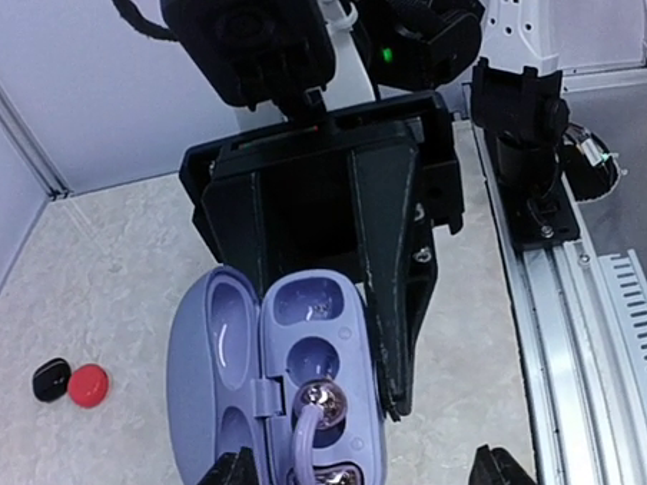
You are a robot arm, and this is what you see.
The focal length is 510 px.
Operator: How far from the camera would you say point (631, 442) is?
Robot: 31.1 cm
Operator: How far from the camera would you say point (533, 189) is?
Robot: 47.7 cm
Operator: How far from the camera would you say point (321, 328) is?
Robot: 12.3 cm
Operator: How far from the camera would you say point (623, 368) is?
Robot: 35.1 cm
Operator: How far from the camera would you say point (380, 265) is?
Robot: 13.6 cm
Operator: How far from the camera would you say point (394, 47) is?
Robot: 25.0 cm
